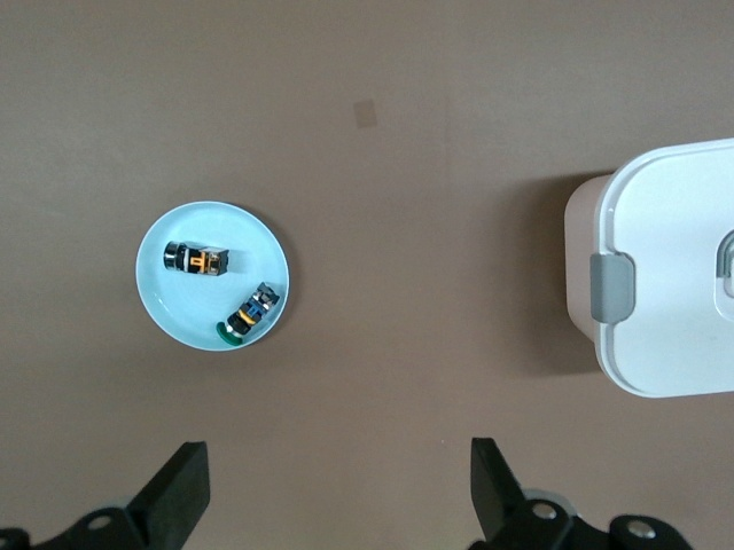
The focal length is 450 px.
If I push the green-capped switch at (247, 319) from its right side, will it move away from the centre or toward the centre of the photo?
Away from the centre
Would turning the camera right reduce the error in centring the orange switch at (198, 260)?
No
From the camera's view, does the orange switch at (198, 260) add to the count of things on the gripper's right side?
No
